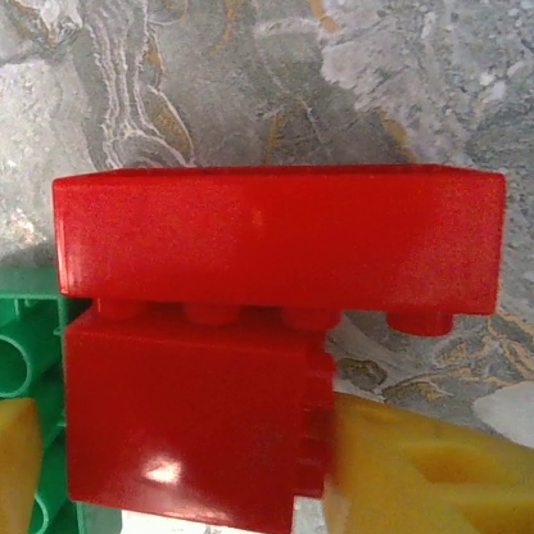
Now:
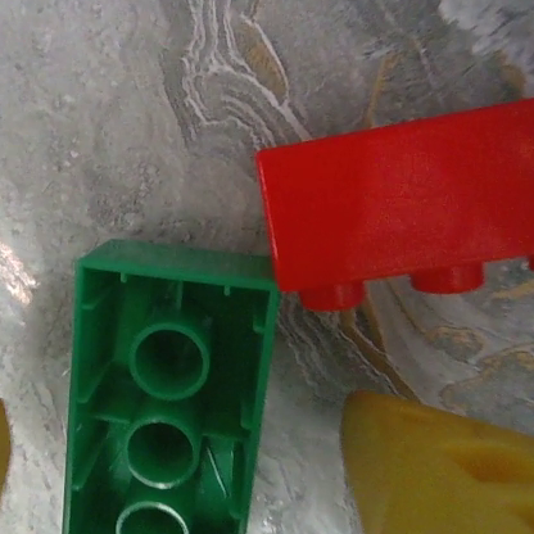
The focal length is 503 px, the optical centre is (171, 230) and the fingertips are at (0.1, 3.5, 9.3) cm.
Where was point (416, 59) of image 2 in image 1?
[304, 117]
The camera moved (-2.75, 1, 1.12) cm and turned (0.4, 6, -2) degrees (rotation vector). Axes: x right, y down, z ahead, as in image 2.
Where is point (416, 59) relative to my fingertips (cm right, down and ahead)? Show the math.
Same point in image 1: (304, 117)
Lens distortion: small
Corrected for the turn = (304, 117) rotated by (-0.4, -6, 2) degrees = (252, 127)
Parallax in x = 252 - 416 = -164 px
Pixels from centre = 252 - 171 = 81 px
Depth = (focal length · move right - pixels from centre · move ahead) / parallax = (503 · (-2.75) - 81 · 1.12) / (-164) = (-1383.25 - 90.72) / (-164) = -1473.97 / (-164) = 9.0 cm
Right of the camera = (x - centre x) · depth / focal length = (416 - 171) · 9.0 / 503 = 4.4 cm
Down from the camera = (y - centre y) · depth / focal length = (59 - 230) · 9.0 / 503 = -3.1 cm
Offset = (right, down, depth) - fingertips = (4.4, -3.1, 9.0) - (0.1, 3.5, 9.3) = (4.3, -6.6, -0.3) cm
Between the fingers? no
